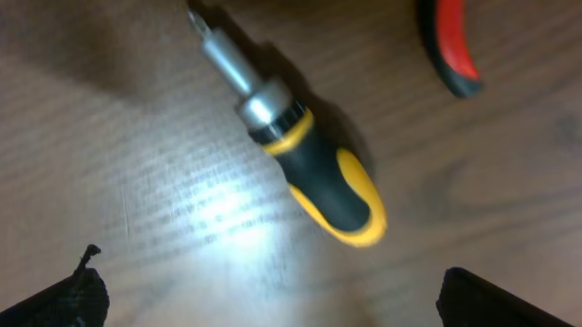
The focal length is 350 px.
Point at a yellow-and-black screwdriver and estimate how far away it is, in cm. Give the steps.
Location: (334, 192)
Edges: (203, 51), (381, 236)
Apparent size = √((381 - 203)² + (236 - 51)²) = 257 px
True size ≈ 10.5 cm
Depth = focal length × true size / apparent size = 350 × 10.5 / 257 = 14.3 cm
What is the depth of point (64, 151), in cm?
14.4
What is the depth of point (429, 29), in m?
0.139
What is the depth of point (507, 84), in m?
0.161
